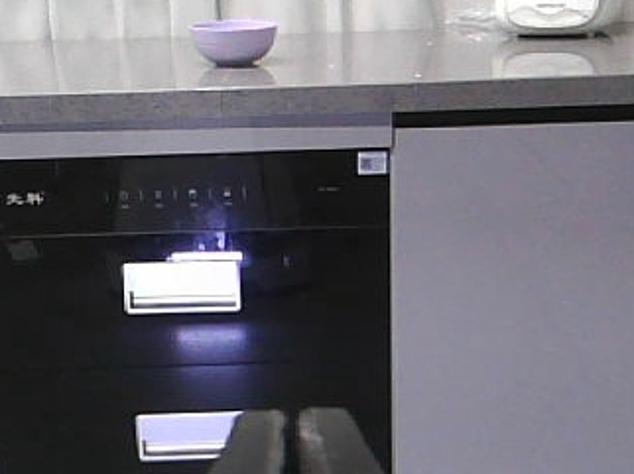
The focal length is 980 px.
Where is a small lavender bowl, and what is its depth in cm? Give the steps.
Position in the image: (227, 42)
Edge pixels: (195, 43), (272, 43)
Size in the image = 272 - 195 = 77 px
Real size ≈ 11.1 cm
Depth = focal length * real size / size in the image = 980 * 11.1 / 77 = 141.3 cm
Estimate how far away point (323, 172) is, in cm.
131.1
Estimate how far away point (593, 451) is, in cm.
143.7
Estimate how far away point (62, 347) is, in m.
1.402
